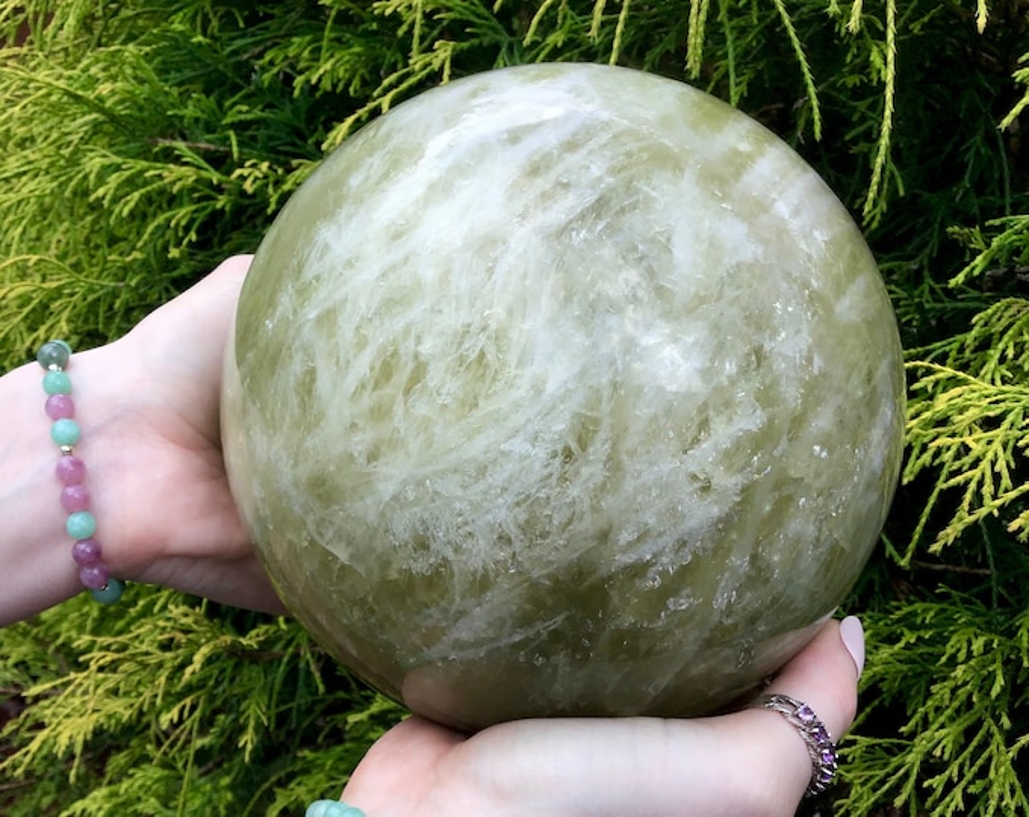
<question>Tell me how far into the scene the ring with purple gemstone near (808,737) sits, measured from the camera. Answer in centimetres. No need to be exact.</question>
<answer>36 centimetres</answer>
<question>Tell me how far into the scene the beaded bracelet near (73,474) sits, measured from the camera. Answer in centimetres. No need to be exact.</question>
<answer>41 centimetres</answer>
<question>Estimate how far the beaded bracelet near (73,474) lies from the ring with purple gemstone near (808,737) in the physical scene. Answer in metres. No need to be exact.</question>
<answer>0.19 metres</answer>
